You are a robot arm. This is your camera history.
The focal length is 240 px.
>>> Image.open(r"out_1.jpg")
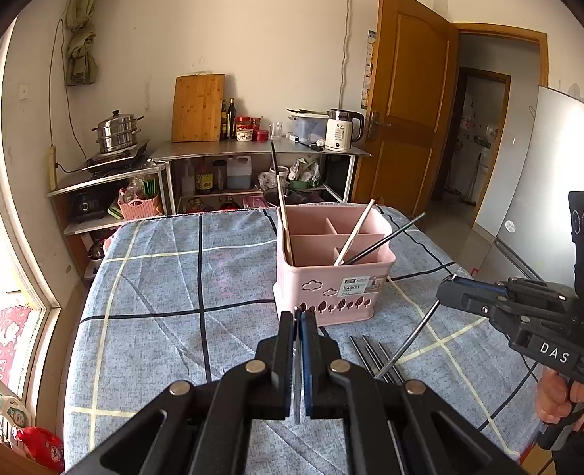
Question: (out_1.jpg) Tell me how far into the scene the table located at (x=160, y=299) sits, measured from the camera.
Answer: 335 millimetres

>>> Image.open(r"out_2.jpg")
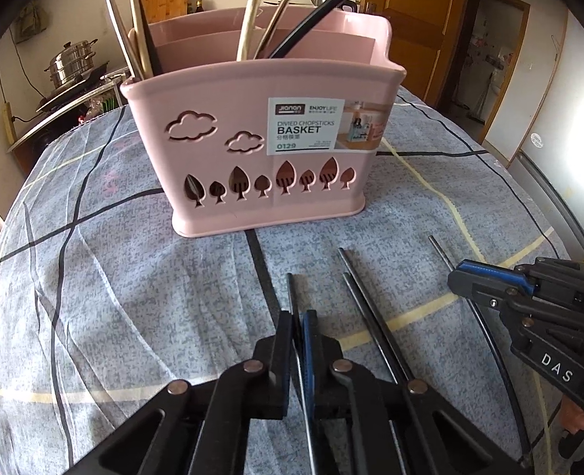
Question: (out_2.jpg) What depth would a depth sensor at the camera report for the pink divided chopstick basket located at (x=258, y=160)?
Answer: 130 millimetres

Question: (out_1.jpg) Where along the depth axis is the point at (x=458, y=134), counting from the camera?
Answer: 2684 millimetres

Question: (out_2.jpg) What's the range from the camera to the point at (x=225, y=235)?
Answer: 159 millimetres

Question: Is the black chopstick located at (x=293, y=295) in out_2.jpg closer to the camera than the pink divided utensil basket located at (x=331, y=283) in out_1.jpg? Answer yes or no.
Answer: yes

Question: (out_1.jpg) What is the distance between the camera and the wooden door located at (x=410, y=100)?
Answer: 1315 millimetres

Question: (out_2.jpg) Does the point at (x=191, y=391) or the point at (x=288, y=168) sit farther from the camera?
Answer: the point at (x=288, y=168)

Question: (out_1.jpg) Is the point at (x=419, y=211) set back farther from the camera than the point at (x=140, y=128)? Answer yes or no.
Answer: yes

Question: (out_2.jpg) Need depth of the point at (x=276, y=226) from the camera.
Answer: 166 millimetres

